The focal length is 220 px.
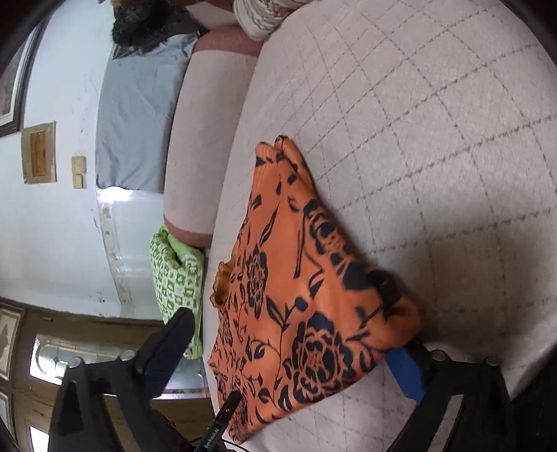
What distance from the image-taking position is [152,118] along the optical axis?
0.61m

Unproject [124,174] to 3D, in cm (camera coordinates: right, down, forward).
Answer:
(-61.3, -21.8, 70.9)

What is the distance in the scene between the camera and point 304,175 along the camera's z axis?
16.7 cm

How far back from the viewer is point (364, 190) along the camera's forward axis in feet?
0.37

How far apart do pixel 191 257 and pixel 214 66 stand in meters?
0.63

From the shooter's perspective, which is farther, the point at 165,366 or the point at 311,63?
the point at 311,63

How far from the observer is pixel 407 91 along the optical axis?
0.271 ft

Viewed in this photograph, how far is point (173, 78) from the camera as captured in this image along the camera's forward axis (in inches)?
21.41

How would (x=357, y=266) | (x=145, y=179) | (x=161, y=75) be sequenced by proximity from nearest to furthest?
(x=357, y=266) → (x=161, y=75) → (x=145, y=179)

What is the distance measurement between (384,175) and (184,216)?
72.6cm

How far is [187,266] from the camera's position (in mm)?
731

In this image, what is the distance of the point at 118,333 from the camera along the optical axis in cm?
105.6

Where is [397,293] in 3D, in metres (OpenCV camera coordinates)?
(0.051, 0.028, 0.082)

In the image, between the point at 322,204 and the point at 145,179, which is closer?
the point at 322,204

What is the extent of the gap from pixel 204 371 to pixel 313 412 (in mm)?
1394

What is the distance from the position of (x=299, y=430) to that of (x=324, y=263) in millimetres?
167

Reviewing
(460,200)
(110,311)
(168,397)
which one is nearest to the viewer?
(460,200)

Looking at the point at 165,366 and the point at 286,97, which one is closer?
the point at 165,366

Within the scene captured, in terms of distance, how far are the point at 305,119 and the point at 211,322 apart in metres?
0.63

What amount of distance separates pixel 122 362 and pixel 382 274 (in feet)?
0.39

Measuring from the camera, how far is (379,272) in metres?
0.10

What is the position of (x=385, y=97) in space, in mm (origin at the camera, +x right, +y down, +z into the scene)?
(59, -74, 98)

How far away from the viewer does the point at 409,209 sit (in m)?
0.09
